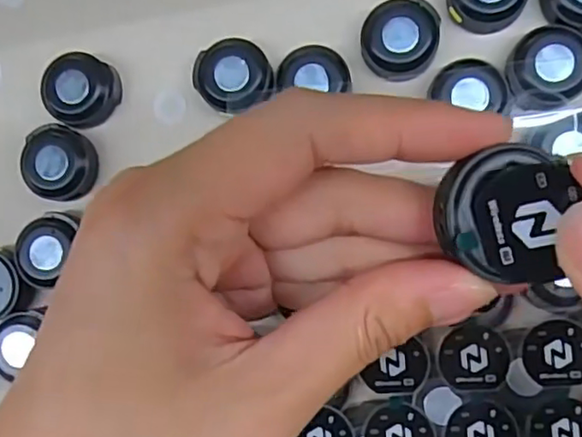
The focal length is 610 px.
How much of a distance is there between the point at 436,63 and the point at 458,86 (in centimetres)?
1.7

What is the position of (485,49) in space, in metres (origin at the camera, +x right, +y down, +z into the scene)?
(0.075, -0.065, 0.235)

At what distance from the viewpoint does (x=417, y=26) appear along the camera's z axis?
23.0cm

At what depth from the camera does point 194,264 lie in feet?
0.393

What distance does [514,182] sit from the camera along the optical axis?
0.406 feet

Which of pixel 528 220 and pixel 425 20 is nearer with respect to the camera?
pixel 528 220

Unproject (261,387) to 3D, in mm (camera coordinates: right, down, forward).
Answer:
(-6, 35, 128)

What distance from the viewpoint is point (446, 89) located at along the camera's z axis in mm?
229

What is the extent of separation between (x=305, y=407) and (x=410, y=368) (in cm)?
10.1

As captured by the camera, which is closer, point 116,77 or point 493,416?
point 493,416

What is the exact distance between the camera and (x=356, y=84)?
242 mm

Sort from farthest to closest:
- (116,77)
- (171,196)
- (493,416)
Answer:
(116,77)
(493,416)
(171,196)

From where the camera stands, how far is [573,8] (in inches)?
8.79

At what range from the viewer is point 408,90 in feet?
0.794

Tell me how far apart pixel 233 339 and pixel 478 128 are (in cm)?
7.0

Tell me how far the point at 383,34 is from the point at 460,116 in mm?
112

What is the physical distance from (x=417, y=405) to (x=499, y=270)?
0.110 m

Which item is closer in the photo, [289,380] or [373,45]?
[289,380]

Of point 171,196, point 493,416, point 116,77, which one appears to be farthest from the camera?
point 116,77

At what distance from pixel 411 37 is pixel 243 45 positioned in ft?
0.213

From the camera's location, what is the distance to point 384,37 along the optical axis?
0.231 m

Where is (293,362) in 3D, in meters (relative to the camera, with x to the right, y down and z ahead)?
(0.000, 0.031, 0.131)

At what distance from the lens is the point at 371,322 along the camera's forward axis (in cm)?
13.3
